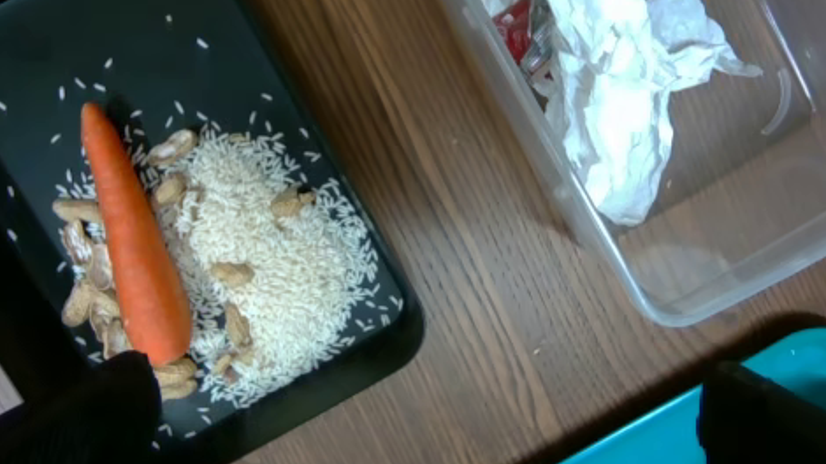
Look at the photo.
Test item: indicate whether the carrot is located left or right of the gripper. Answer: left
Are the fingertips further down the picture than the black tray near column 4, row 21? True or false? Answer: true
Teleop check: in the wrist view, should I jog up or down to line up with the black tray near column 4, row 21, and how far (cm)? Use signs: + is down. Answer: -1.9
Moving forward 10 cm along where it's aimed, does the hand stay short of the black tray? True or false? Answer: true
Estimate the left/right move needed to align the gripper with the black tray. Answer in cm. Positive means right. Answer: -22.0
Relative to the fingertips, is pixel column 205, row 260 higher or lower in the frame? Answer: higher
